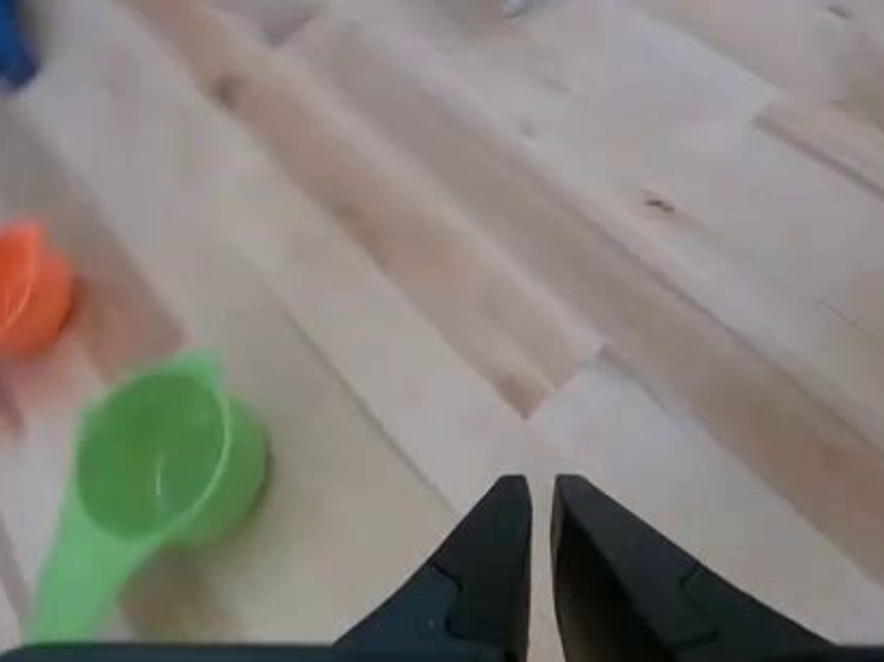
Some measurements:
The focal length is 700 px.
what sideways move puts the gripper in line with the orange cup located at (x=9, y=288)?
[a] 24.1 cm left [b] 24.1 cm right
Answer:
a
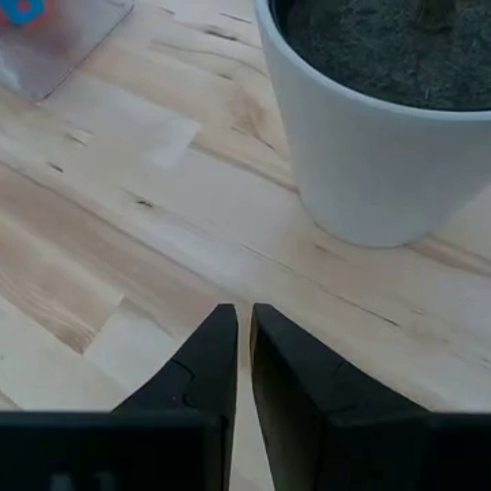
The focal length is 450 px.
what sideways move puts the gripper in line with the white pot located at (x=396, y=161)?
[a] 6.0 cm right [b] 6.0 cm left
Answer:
a
